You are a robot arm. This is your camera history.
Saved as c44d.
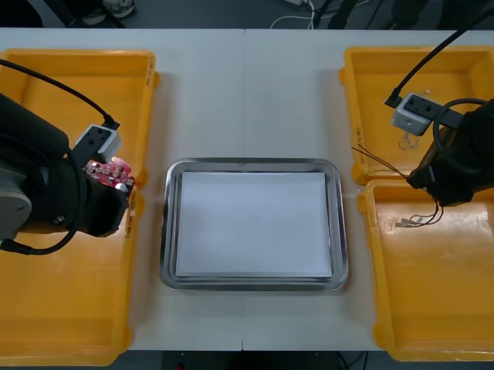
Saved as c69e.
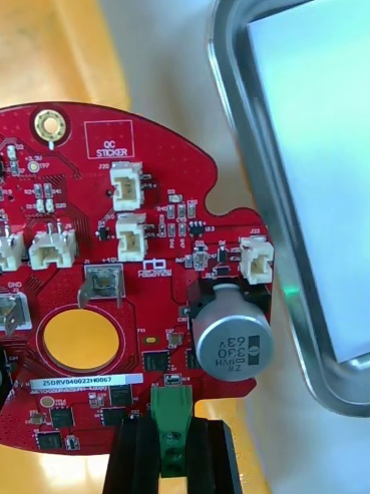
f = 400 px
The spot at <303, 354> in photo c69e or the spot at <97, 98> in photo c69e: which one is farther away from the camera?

Ranking the spot at <303, 354> in photo c69e and the spot at <97, 98> in photo c69e by depth, the farther comes out as the spot at <303, 354> in photo c69e.

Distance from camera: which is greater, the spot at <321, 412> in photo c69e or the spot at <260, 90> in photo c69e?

Of the spot at <321, 412> in photo c69e and the spot at <260, 90> in photo c69e, the more distant from the viewpoint is the spot at <321, 412> in photo c69e.

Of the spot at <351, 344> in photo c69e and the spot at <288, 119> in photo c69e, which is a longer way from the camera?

Between the spot at <351, 344> in photo c69e and the spot at <288, 119> in photo c69e, the more distant from the lens is the spot at <351, 344> in photo c69e.

